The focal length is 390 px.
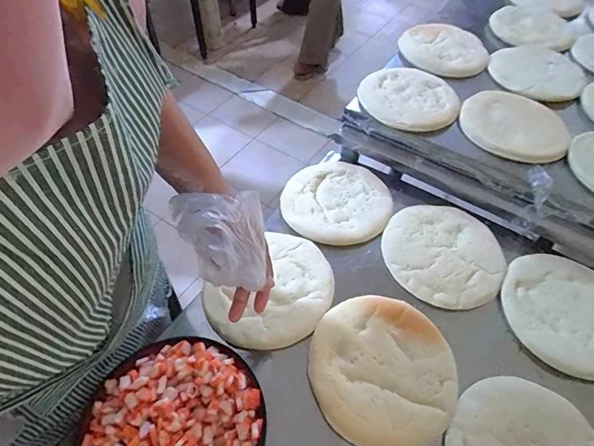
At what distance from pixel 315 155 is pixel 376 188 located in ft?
3.562

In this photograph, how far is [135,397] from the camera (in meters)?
0.483

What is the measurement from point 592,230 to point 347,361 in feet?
1.602

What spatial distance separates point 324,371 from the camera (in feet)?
1.708

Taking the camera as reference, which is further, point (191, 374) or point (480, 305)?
point (480, 305)

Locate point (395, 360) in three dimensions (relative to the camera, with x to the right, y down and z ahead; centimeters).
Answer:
(13.5, 18.9, 53.8)

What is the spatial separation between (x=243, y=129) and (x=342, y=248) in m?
1.475

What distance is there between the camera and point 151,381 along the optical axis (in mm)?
496

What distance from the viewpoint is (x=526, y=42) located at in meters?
0.973

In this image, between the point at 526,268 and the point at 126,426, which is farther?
the point at 526,268

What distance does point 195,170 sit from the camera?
1.374 ft

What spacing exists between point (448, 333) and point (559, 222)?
300 millimetres

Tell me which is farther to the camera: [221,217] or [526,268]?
[526,268]

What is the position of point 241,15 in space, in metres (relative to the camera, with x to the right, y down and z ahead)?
(-0.345, -1.280, 2.413)

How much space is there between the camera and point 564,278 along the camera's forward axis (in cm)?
64.5

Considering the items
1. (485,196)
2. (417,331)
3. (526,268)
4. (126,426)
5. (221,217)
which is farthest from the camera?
(485,196)

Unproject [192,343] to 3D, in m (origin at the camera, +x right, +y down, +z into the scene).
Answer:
(-0.142, 0.164, 0.535)

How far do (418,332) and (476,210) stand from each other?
28.8cm

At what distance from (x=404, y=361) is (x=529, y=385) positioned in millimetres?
176

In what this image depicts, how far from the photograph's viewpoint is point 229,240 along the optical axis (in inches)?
15.14

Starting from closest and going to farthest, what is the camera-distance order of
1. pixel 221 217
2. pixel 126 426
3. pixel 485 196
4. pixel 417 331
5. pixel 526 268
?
1. pixel 221 217
2. pixel 126 426
3. pixel 417 331
4. pixel 526 268
5. pixel 485 196

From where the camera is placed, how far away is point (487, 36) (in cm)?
105.1

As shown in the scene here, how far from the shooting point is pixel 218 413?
0.476 m
